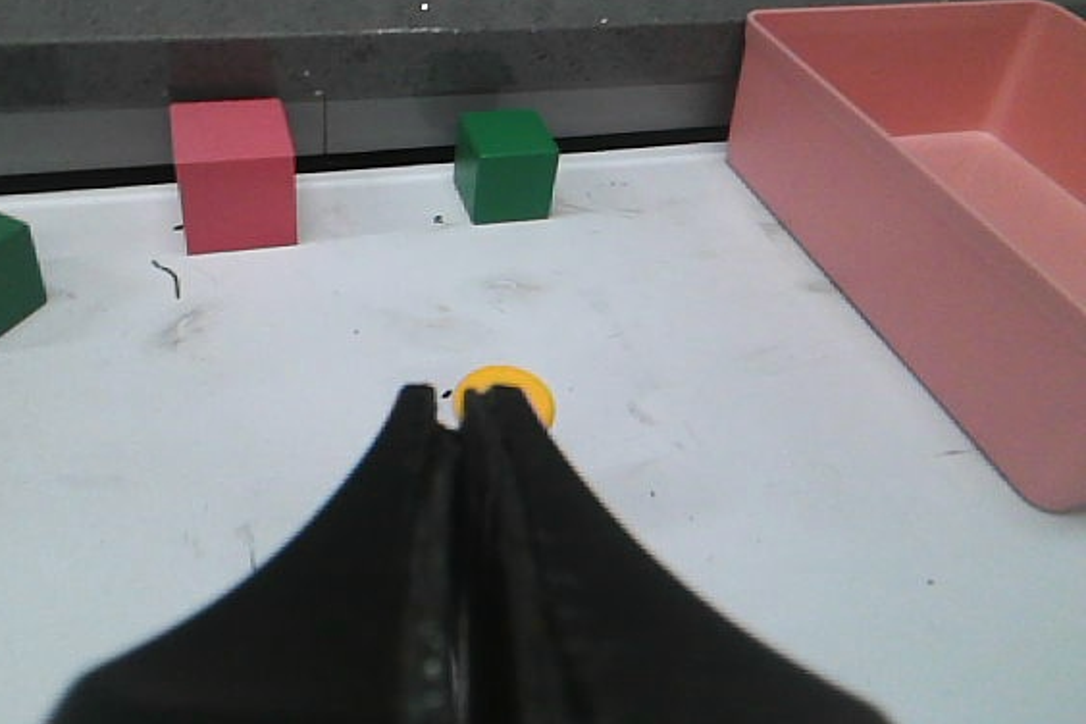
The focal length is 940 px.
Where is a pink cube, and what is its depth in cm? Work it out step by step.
Pixel: (232, 145)
Endpoints: (229, 102), (242, 248)
Size in the image = √((242 − 229)² + (248 − 102)²) = 147 px
Physical size ≈ 8.0 cm
Depth = focal length × physical size ÷ size in the image = 940 × 8.0 ÷ 147 = 51.2 cm
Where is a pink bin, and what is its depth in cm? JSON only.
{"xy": [981, 232], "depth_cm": 42.2}
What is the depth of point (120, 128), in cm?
53.6
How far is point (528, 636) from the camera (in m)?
0.071
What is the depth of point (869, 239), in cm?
49.8
